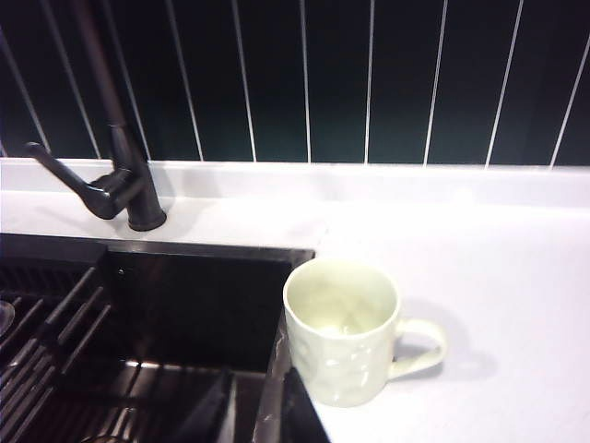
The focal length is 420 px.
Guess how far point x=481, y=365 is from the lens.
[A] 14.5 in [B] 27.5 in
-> [A] 14.5 in
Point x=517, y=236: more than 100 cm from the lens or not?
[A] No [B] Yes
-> [A] No
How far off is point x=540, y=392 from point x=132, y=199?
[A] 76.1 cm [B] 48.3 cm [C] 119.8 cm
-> [B] 48.3 cm
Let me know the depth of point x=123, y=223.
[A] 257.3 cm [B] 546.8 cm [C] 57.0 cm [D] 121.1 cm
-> [C] 57.0 cm
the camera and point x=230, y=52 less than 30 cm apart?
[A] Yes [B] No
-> [B] No
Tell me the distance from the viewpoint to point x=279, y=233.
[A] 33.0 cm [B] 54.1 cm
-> [B] 54.1 cm
